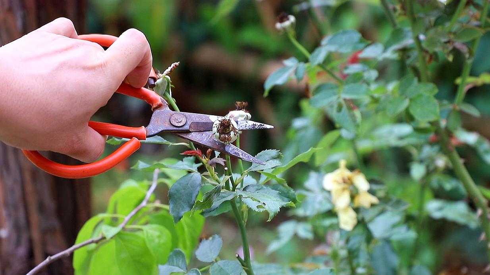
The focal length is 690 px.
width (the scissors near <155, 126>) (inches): 3
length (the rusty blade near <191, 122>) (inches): 4
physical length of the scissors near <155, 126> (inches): 7
